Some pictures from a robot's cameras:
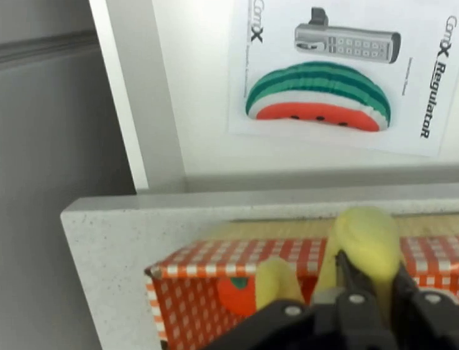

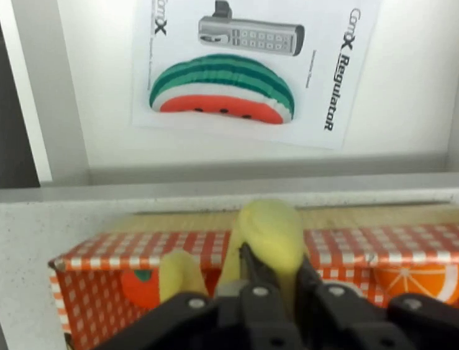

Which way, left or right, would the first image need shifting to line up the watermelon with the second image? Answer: Left.
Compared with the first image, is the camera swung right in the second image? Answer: Yes.
